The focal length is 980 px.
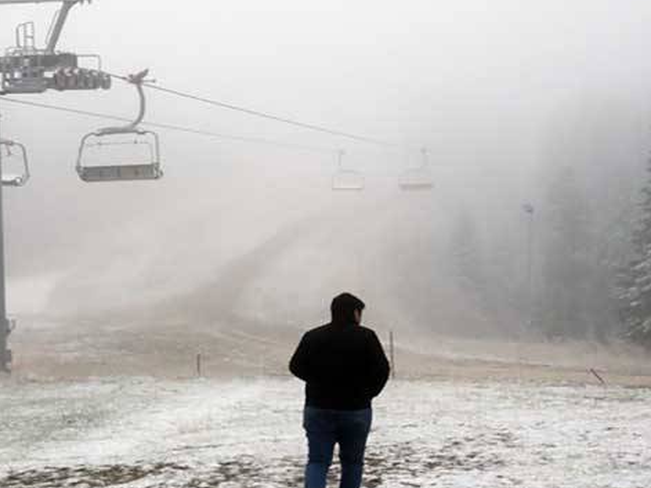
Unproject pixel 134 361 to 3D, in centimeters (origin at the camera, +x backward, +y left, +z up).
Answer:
(-3394, 671, -414)

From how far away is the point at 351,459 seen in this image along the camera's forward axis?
27.0 ft

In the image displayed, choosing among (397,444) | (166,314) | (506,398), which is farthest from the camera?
(166,314)

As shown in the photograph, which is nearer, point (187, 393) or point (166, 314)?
point (187, 393)

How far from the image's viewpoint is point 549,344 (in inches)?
1957

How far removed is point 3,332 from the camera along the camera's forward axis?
83.4 feet

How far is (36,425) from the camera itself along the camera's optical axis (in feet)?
53.6

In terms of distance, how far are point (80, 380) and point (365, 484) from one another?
15.5 metres

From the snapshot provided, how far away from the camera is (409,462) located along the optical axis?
39.3ft

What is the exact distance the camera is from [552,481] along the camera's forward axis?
10562 millimetres

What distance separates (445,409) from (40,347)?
1049 inches

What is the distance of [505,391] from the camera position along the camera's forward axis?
864 inches

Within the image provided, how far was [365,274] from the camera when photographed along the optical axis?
78.3 meters

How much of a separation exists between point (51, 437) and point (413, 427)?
5708 mm

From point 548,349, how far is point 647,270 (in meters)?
10.2

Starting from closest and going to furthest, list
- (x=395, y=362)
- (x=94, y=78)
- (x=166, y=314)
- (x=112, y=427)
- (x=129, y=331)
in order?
(x=112, y=427) < (x=94, y=78) < (x=395, y=362) < (x=129, y=331) < (x=166, y=314)

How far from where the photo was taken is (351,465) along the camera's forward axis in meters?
8.29

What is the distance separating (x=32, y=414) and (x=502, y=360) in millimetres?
24506

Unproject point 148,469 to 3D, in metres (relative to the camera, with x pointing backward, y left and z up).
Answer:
(-11.66, 2.14, -2.73)

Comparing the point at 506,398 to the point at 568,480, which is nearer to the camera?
the point at 568,480

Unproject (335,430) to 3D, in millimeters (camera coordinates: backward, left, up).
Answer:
(-8095, -74, -1535)

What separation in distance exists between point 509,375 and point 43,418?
16.0m
